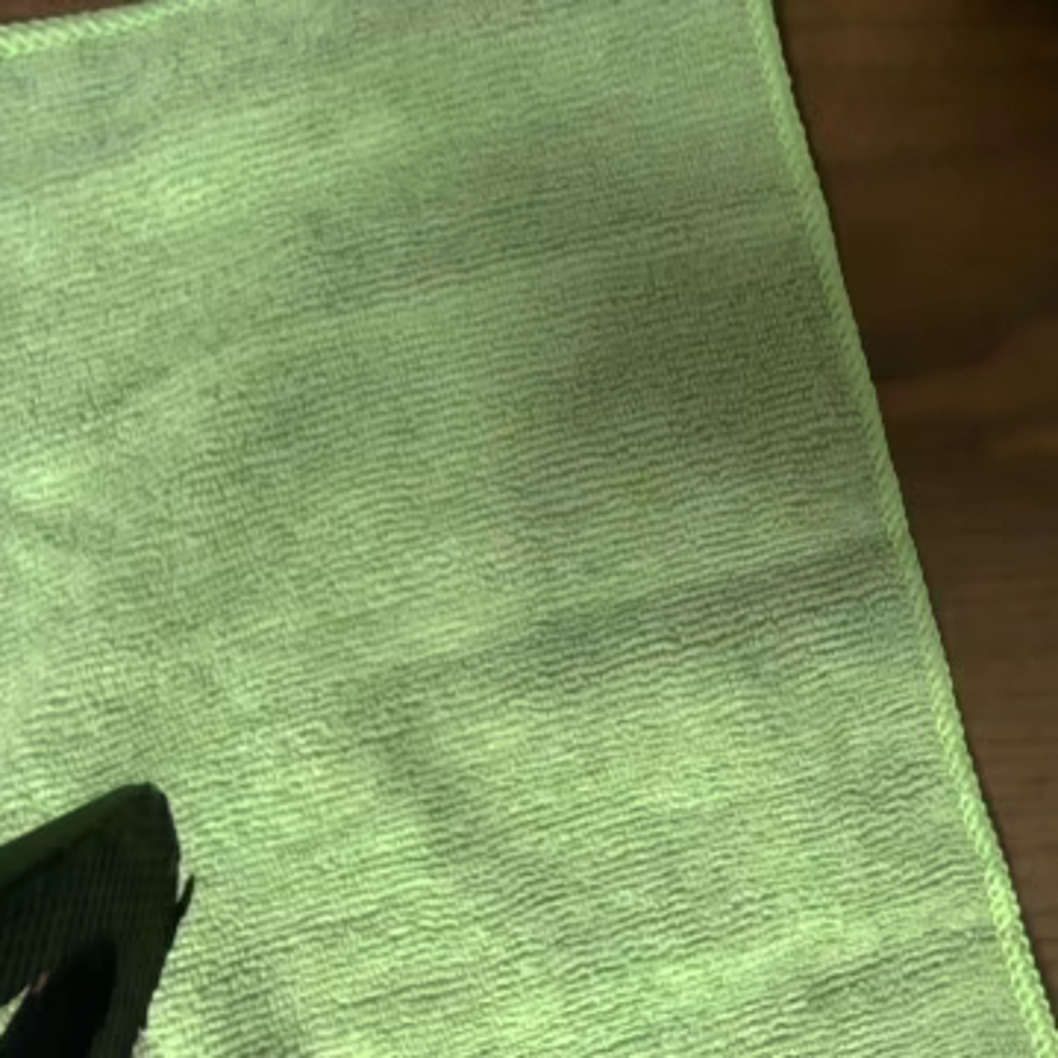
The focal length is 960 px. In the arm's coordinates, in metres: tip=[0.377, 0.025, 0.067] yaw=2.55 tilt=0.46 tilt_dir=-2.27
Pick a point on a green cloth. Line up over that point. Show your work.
Green cloth: pixel (292, 465)
Going straight down, the gripper lands at: (605, 733)
Offset right in the picture ≈ -0.055 m
Offset up in the picture ≈ 0.048 m
Picture right, in the arm's axes = (cos(yaw), sin(yaw)) = (cos(2.55), sin(2.55)) = (-0.830, 0.558)
Picture up, in the arm's axes = (-sin(yaw), cos(yaw)) = (-0.558, -0.830)
Move = offset right · picture right + offset up · picture up = -0.055 · (-0.830, 0.558) + 0.048 · (-0.558, -0.830) = (0.019, -0.071) m
New position = tip + move = (0.377, 0.025) + (0.019, -0.071) = (0.396, -0.046) m
Length of the move = √(0.019² + (-0.071)²) = 0.073 m
Lined up before the move (within 0.02 m)? 0.073 ≥ 0.02, so no
